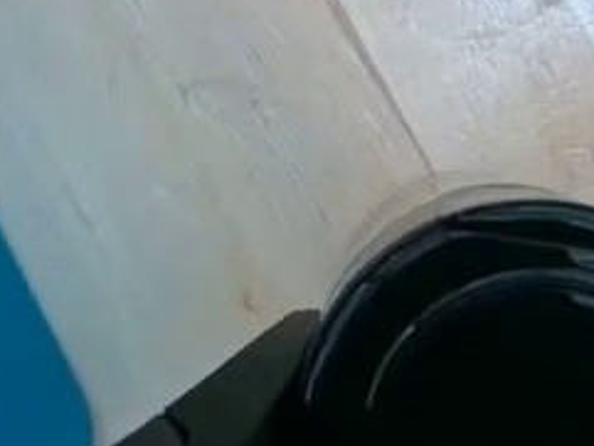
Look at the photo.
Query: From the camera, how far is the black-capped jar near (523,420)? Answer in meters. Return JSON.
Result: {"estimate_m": 0.070}
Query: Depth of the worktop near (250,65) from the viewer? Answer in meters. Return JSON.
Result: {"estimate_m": 0.175}
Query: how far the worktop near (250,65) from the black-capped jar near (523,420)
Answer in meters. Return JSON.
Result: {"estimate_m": 0.121}
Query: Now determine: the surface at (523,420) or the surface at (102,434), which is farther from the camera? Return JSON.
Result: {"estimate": "surface at (102,434)"}
